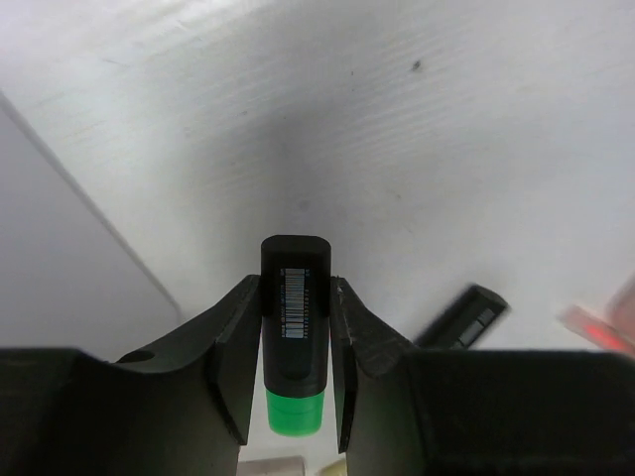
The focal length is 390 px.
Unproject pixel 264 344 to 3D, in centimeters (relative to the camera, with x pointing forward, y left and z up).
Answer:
(15.0, 1.8, -4.0)

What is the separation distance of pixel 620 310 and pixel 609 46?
0.456ft

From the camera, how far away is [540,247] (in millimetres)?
191

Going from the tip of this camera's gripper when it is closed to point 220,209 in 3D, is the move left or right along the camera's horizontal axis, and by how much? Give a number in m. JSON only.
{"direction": "left", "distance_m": 0.034}

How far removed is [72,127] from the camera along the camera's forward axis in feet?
0.495

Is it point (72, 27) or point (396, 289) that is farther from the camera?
point (396, 289)

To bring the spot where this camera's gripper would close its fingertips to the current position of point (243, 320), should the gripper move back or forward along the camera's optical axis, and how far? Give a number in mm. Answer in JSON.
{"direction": "back", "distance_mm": 47}

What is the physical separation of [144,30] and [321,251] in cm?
9.8

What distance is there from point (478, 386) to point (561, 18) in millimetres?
158

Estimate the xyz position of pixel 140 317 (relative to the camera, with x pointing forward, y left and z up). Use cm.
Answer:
(20.3, 8.9, -4.0)

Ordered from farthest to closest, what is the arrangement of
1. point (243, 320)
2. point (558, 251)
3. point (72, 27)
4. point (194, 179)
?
point (558, 251) → point (194, 179) → point (72, 27) → point (243, 320)

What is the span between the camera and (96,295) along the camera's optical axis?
194 mm

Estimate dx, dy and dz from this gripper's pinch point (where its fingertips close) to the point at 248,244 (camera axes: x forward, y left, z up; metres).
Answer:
(0.035, 0.024, 0.015)

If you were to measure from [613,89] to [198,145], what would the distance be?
0.541 ft

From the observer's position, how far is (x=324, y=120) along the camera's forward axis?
6.04 inches

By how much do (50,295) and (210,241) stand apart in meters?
0.089

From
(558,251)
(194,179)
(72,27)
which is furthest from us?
(558,251)

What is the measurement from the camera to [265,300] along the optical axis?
0.139 m

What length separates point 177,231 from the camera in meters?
0.179

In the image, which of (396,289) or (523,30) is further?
(396,289)

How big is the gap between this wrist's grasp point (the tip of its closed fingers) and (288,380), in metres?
0.038

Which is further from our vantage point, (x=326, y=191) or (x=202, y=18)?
(x=326, y=191)

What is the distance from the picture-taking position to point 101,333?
0.209 m

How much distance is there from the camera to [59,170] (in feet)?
0.523

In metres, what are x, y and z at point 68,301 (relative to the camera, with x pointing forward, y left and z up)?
(0.196, 0.122, -0.031)

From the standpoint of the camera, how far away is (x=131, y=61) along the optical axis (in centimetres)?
13.9

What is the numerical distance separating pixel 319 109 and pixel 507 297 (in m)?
0.144
